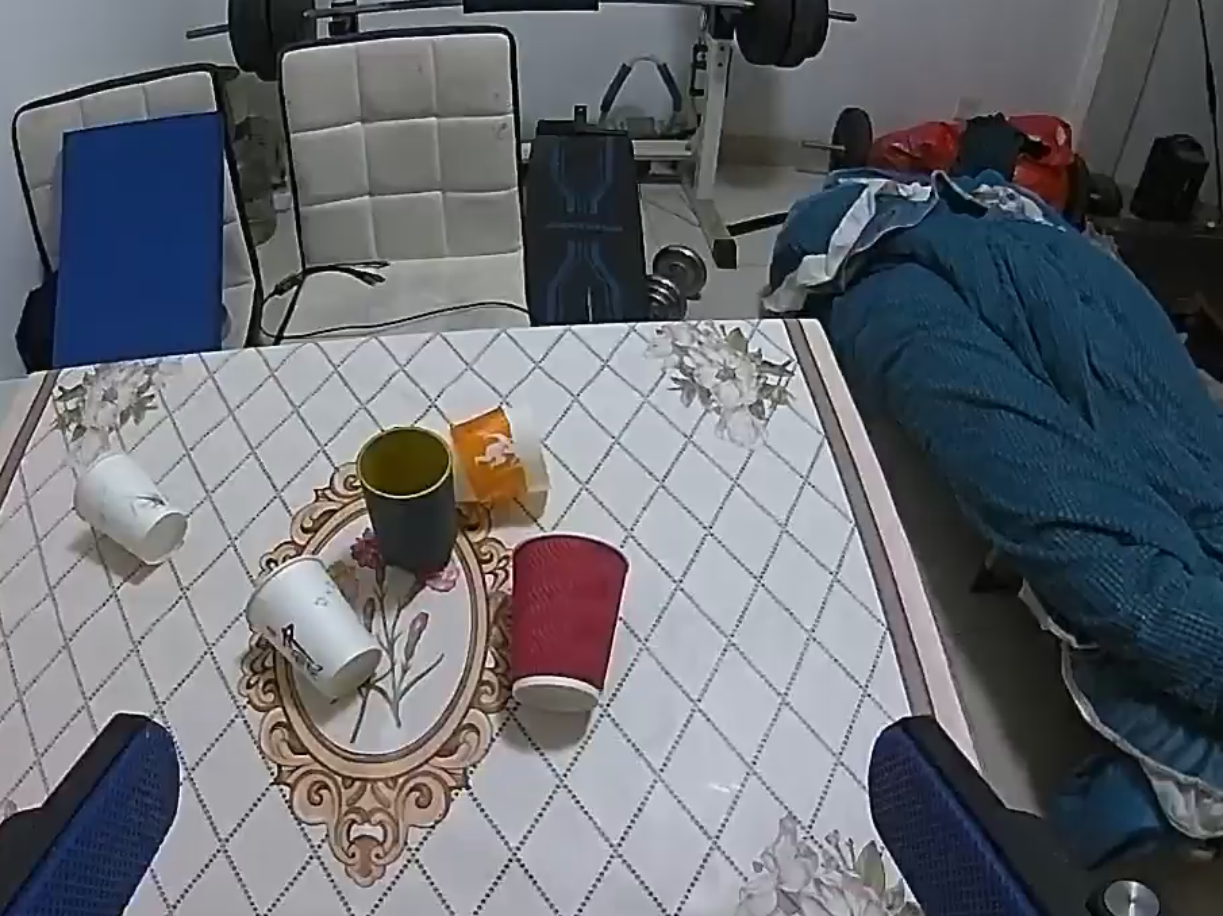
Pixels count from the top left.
**Question:** Is the red ribbed paper cup at [564, 623] narrow enough to be grasped by fingers that can open only to 100mm? Yes or no?
**Answer:** yes

**Question:** how far and which way, in camera directions (left/right, up/down, forward/back), is the orange cup at [499, 454] from the red ribbed paper cup at [564, 623]? Roughly is fine.
**Answer:** left 46mm / up 117mm / forward 104mm

**Question:** Which way in the image, up or down, should the robot move the white printed cup at [314, 627] to put it at the orange cup at [499, 454]?
**Answer:** up

**Question:** To get to the red ribbed paper cup at [564, 623], must the white printed cup at [314, 627] move right or left in the picture?
**Answer:** right

